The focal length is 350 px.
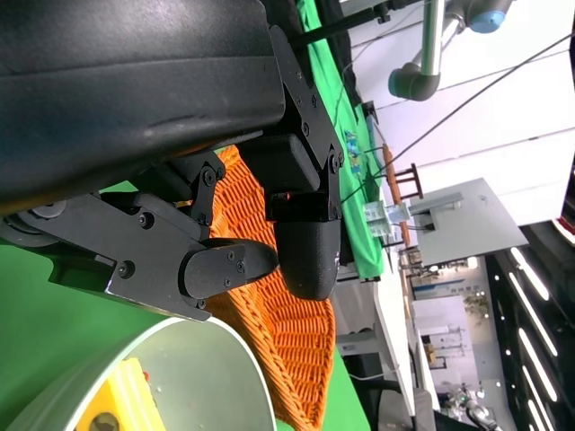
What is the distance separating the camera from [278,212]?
0.456ft

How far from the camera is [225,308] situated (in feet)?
0.970

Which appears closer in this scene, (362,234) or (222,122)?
(222,122)

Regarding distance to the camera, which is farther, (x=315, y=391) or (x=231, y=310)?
(x=315, y=391)

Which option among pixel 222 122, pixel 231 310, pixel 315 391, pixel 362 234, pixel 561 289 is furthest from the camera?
pixel 561 289

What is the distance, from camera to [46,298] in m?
0.222

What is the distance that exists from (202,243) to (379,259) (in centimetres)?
95.7

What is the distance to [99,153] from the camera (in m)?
0.057

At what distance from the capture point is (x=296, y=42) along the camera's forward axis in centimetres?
73.8

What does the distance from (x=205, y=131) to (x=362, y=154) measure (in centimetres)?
111.6

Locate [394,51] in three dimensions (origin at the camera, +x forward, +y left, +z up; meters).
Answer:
(1.637, -0.470, 0.767)

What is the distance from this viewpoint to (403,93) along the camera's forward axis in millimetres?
1369

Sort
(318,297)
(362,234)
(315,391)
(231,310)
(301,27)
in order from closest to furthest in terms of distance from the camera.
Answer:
1. (318,297)
2. (231,310)
3. (315,391)
4. (301,27)
5. (362,234)

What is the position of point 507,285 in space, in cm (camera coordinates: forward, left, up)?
(449.9, -273.6, -89.3)

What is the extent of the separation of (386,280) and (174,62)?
54.35 inches

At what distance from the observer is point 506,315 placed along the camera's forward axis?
14.786 ft

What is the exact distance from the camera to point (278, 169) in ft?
0.398

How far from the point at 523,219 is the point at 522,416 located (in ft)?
12.182

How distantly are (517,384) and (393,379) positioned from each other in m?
4.039

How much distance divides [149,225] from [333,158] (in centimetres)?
7.6

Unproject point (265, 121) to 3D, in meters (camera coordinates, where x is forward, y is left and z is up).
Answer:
(0.092, 0.007, 0.024)

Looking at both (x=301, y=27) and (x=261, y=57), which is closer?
(x=261, y=57)

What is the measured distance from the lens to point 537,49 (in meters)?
1.551
